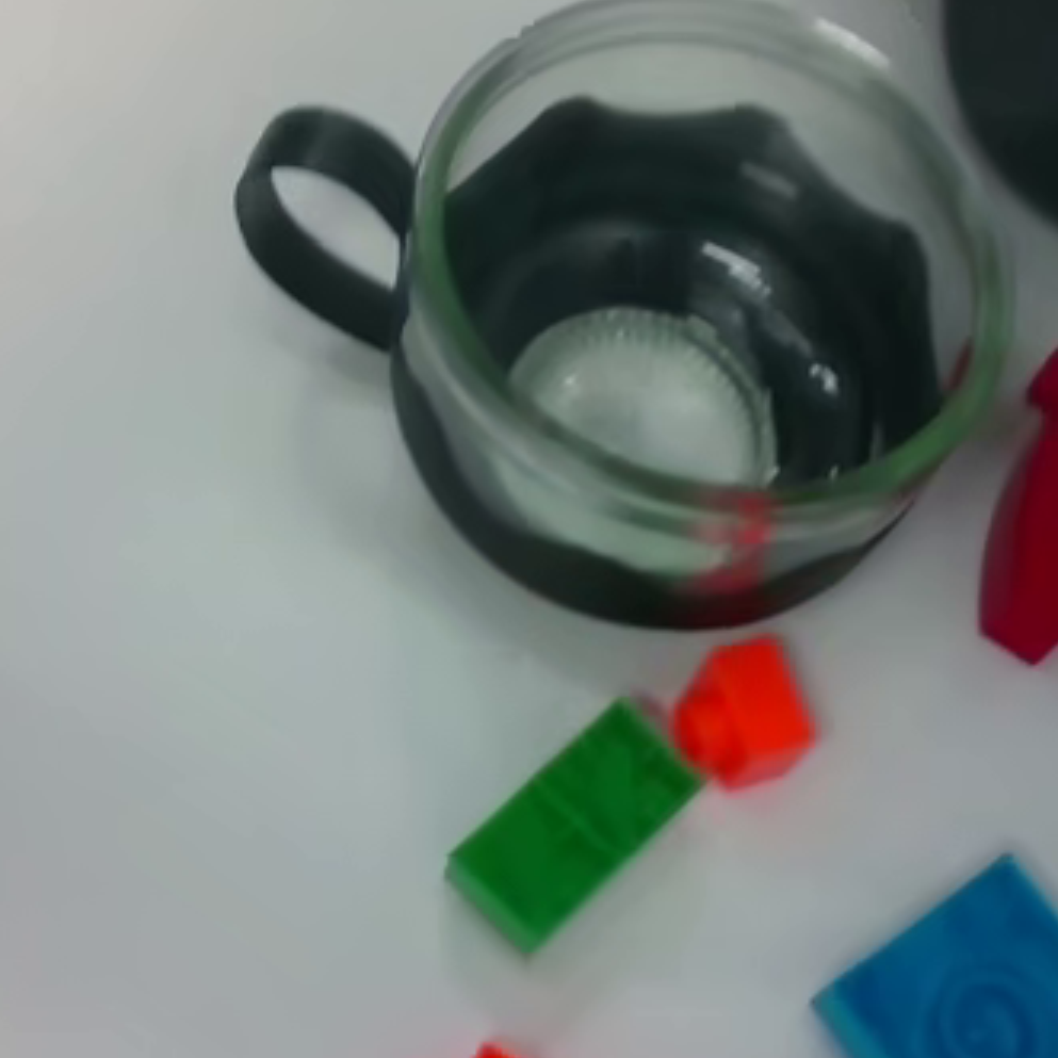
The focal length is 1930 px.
<question>Not the length, the width: how wide is the teacup?
A: 80 millimetres
B: 234 millimetres
C: 137 millimetres
D: 401 millimetres</question>
<answer>A</answer>
<question>How far away from the viewer does the blue block sit?
A: 435 millimetres
B: 769 millimetres
C: 246 millimetres
D: 1360 millimetres</question>
<answer>C</answer>
<question>What's the camera's distance to the teacup?
A: 475 millimetres
B: 169 millimetres
C: 283 millimetres
D: 101 millimetres</question>
<answer>C</answer>
<question>Determine the distance from the blue block at x=986, y=1027 to the teacup at x=698, y=350.
A: 30 millimetres
B: 56 millimetres
C: 104 millimetres
D: 17 millimetres</question>
<answer>C</answer>
